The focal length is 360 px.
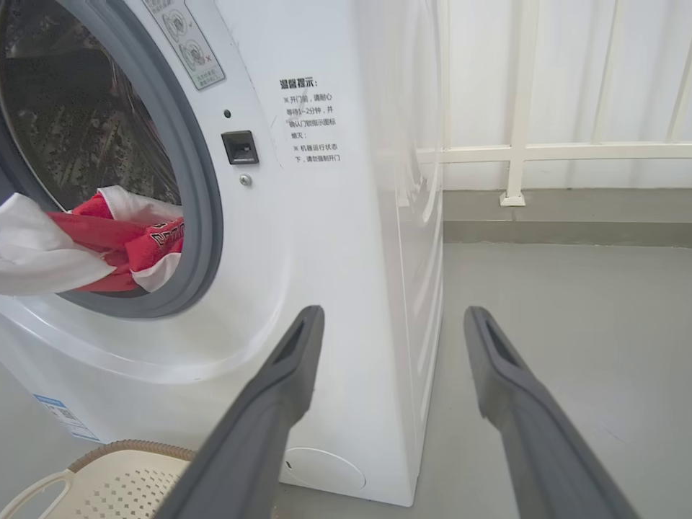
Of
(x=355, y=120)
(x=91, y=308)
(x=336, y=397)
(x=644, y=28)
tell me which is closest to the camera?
(x=355, y=120)

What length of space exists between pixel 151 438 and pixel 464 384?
1.622 feet

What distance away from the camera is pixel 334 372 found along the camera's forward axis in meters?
0.315

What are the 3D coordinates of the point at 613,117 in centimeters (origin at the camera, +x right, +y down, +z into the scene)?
(74.5, -40.1, 92.8)

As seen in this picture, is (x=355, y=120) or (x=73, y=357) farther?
(x=73, y=357)

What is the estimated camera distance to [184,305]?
0.360 m

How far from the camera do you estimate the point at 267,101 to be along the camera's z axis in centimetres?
21.2

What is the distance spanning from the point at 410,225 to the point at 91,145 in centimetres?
55.9

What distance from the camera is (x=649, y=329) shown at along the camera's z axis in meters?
0.625

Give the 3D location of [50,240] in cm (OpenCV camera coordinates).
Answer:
(-22.4, -1.4, 28.6)

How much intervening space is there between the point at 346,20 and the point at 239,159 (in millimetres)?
116

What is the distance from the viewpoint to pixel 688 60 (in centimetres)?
79.4

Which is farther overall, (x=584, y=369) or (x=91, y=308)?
(x=584, y=369)

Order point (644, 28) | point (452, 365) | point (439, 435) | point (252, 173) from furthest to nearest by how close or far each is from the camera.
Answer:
1. point (644, 28)
2. point (452, 365)
3. point (439, 435)
4. point (252, 173)

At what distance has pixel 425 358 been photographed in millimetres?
476

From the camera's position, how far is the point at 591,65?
2.948 feet

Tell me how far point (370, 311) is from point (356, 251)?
52 mm

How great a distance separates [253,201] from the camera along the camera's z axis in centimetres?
27.1

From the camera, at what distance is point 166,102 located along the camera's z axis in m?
0.252

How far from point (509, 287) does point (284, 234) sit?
711mm

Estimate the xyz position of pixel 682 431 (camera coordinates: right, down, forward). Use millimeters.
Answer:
(499, 254, 442)

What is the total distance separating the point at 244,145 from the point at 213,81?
40mm

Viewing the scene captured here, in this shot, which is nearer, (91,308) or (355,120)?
(355,120)
